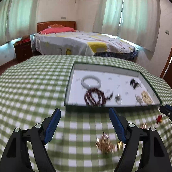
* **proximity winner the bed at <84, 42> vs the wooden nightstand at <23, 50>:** The bed
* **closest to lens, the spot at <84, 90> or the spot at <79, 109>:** The spot at <79, 109>
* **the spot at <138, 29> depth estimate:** 41.7 inches
